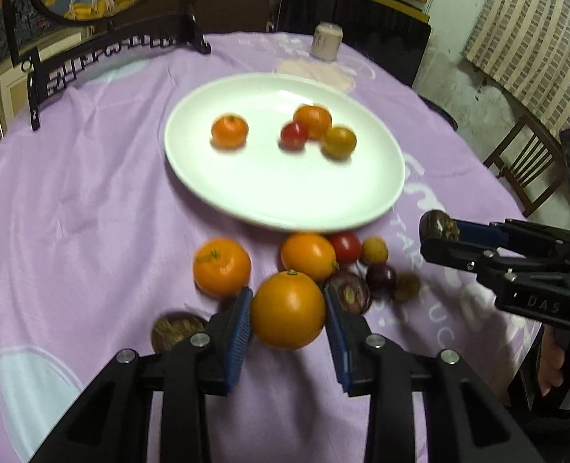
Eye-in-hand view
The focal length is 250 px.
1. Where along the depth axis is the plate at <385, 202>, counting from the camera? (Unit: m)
0.210
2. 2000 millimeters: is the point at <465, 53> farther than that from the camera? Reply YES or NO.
NO
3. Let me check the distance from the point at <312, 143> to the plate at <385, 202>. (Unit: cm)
11.4
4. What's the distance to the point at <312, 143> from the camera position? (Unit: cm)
27.4
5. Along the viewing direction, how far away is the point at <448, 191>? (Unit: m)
0.289
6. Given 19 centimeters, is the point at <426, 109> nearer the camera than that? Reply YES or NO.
NO
